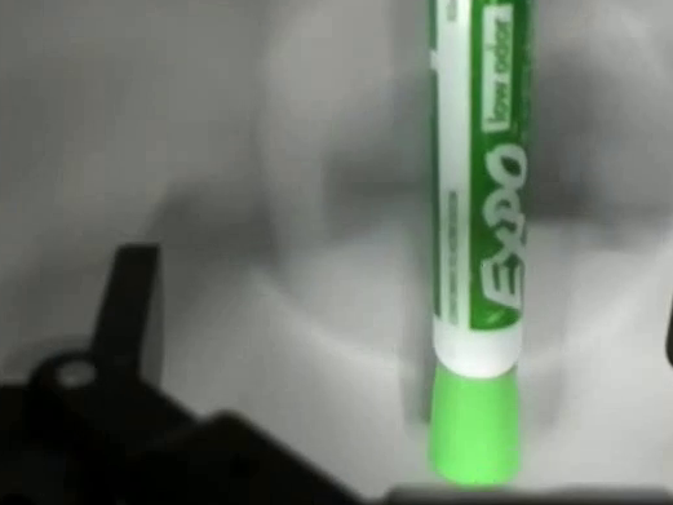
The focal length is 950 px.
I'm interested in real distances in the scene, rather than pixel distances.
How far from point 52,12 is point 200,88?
0.156 ft

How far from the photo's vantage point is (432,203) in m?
0.194

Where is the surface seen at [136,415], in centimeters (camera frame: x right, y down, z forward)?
(-2.2, 1.8, 10.6)

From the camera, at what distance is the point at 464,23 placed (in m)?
0.156

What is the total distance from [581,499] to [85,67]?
9.3cm

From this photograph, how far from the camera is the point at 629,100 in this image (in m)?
0.186

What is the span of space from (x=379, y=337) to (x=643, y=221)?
58 mm

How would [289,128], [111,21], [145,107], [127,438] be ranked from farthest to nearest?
[289,128] → [145,107] → [111,21] → [127,438]

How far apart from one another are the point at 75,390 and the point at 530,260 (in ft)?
0.381

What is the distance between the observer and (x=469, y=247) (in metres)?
0.173

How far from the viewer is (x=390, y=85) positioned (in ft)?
0.607

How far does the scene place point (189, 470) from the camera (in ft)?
0.300

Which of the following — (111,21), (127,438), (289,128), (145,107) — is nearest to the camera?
(127,438)

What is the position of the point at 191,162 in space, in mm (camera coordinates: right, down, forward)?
(-28, -17, 177)

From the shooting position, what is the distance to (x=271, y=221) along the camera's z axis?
195mm

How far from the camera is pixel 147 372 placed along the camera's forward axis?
0.425 ft

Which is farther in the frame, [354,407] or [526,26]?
[354,407]

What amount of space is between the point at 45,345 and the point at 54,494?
5.0 centimetres

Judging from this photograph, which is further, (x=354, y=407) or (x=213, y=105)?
(x=354, y=407)

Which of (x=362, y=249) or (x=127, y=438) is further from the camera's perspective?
(x=362, y=249)

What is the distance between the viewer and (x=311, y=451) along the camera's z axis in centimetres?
19.4

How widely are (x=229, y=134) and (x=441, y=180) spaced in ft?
0.137

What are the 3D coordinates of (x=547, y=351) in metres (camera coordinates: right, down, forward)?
(0.044, 0.021, 0.209)
